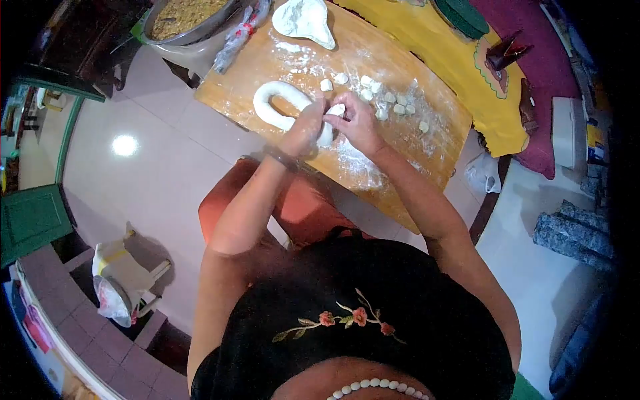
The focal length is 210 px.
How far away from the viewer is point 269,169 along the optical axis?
0.326 m

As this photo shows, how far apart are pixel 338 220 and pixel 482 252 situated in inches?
44.41

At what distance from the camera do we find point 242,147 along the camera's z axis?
0.854m

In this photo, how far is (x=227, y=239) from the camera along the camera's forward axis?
0.302 metres

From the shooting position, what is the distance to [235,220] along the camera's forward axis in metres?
0.311

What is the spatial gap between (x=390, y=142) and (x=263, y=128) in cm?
30.2

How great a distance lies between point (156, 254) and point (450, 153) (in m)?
1.341

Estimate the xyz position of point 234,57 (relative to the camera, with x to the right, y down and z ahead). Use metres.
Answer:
(-0.177, -0.337, 0.382)

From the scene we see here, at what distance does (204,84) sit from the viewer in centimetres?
39.4

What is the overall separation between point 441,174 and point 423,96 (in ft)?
0.739

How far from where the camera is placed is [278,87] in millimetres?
396

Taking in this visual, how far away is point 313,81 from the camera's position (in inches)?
16.59

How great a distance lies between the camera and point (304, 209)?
0.423 metres

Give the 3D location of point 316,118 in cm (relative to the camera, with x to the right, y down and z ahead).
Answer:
(1.3, -13.4, 32.3)

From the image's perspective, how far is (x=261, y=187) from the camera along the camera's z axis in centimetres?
32.3

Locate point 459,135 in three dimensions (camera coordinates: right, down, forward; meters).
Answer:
(0.463, -0.197, 0.486)
